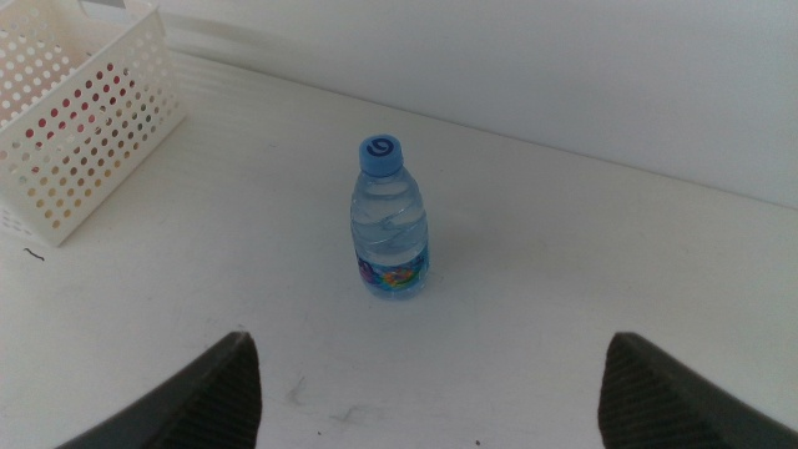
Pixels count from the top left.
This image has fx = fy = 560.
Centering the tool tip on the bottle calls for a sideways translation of 0.6 in left.
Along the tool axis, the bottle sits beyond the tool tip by 12.2 in.
